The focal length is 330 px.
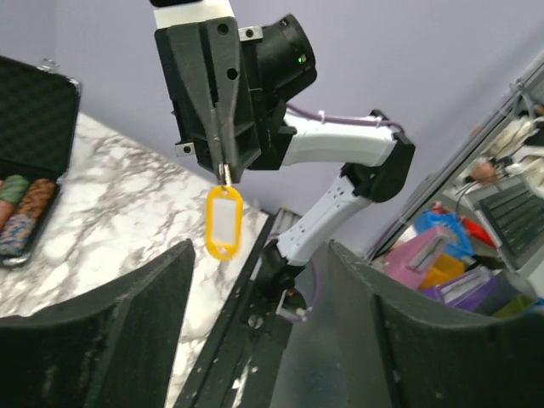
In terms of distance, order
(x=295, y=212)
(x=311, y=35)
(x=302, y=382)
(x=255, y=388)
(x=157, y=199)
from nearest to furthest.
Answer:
(x=255, y=388) < (x=302, y=382) < (x=311, y=35) < (x=157, y=199) < (x=295, y=212)

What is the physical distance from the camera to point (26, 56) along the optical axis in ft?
2.717

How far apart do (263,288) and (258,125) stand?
510mm

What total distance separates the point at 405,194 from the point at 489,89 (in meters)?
0.297

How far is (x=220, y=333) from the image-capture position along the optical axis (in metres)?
0.646

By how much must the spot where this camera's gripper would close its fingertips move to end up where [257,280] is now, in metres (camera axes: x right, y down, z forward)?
(-0.030, 0.141, 0.590)

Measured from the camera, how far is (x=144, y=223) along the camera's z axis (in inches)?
29.72

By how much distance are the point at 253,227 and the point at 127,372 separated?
814 mm

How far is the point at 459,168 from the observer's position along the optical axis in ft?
2.512

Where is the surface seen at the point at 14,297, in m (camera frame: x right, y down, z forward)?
(-0.426, 0.146, 0.541)

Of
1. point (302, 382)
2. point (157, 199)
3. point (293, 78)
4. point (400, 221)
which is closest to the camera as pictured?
point (293, 78)

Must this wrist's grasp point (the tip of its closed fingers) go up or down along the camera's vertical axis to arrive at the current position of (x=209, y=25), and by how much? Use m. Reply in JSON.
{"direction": "up", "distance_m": 0.147}

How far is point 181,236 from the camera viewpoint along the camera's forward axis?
2.539 ft

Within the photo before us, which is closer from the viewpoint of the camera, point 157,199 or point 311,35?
point 311,35

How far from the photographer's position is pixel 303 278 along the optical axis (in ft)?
2.764

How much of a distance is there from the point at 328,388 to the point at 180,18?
67.1cm

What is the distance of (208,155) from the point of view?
257 mm

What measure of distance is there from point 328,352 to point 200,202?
1.574 feet

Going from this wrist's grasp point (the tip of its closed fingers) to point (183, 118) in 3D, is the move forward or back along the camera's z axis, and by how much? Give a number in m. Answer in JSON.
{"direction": "forward", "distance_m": 0.118}

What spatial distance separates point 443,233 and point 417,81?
16.03 inches

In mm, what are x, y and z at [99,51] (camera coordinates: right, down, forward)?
(-464, -415, 872)

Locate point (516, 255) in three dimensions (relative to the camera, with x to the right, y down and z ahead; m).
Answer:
(0.467, 0.091, 0.635)

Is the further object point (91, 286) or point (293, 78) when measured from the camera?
point (91, 286)

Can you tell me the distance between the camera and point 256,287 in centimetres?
74.1

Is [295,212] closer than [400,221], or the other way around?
[400,221]

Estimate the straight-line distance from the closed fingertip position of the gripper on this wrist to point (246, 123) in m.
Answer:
0.140

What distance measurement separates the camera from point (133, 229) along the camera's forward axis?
2.396 feet
